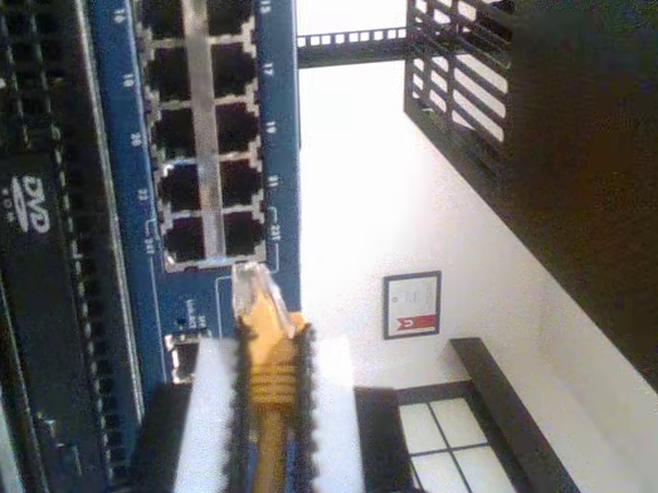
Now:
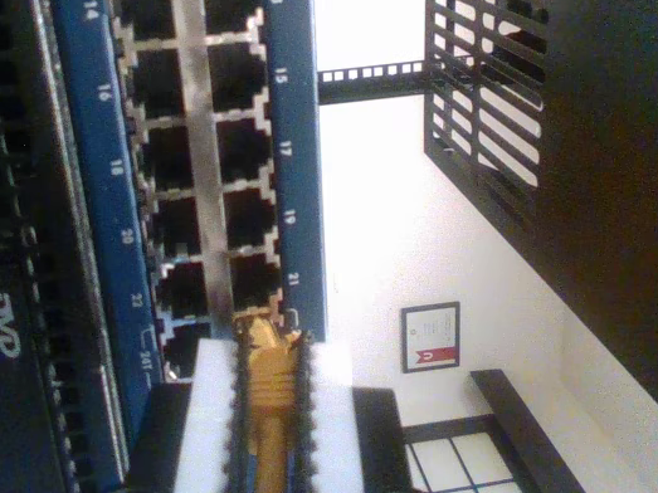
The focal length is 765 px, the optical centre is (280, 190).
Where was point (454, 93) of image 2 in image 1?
[433, 54]
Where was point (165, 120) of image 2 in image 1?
[168, 41]
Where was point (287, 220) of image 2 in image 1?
[268, 130]
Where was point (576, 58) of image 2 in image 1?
[540, 18]
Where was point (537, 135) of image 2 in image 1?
[505, 91]
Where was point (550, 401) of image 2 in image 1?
[526, 369]
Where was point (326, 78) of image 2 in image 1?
[314, 42]
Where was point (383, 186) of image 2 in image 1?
[369, 156]
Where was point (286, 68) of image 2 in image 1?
[269, 0]
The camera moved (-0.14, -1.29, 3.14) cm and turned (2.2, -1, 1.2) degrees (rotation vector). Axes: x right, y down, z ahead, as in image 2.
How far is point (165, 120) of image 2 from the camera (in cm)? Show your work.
Match in image 1: (168, 41)
Lens distortion: small
Without the rotation = (168, 41) rotated by (-2.2, 1, -1.2) degrees = (180, 74)
Disparity in y = 74 − 120 = -46 px
Pixels from centre = 74 − 190 = -116 px
Depth = (focal length × move down − pixels from centre × move ahead) ÷ disparity = (765 × (-1.29) − (-116) × 3.14) ÷ (-46) = (-986.85 − (-364.24)) ÷ (-46) = -622.61 ÷ (-46) = 13.5 cm
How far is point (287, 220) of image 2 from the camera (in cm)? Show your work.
Match in image 1: (268, 130)
Lens distortion: small
Without the rotation = (268, 130) rotated by (-2.2, 1, -1.2) degrees = (280, 160)
Disparity in y = 160 − 220 = -60 px
Pixels from centre = 160 − 190 = -30 px
Depth = (focal length × move down − pixels from centre × move ahead) ÷ disparity = (765 × (-1.29) − (-30) × 3.14) ÷ (-60) = (-986.85 − (-94.2)) ÷ (-60) = -892.65 ÷ (-60) = 14.9 cm
